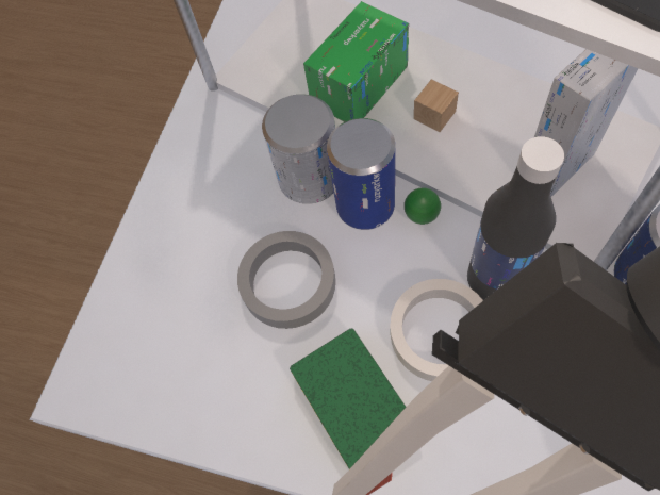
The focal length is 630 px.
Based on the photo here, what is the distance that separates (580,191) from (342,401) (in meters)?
0.342

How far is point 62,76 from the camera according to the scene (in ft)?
6.171

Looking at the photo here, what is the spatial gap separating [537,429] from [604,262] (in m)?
0.172

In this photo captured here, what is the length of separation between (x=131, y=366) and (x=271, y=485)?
0.619ft

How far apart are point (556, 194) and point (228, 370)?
394mm

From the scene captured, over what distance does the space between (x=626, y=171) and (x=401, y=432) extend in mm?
516

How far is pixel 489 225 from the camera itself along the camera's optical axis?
530 millimetres

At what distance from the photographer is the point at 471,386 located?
0.263m

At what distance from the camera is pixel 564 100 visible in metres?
0.545

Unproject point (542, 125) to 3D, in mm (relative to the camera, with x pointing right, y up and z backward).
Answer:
(201, 116, -591)

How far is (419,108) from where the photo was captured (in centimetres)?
71.1

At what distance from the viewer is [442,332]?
0.263 metres

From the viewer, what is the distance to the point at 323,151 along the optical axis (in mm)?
633

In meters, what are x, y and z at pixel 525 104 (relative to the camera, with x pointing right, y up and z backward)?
(0.229, 0.167, -0.733)

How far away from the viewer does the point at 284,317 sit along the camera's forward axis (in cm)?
63.5

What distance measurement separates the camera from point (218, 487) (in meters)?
1.345

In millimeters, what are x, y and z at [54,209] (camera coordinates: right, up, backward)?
(-730, 102, -1679)
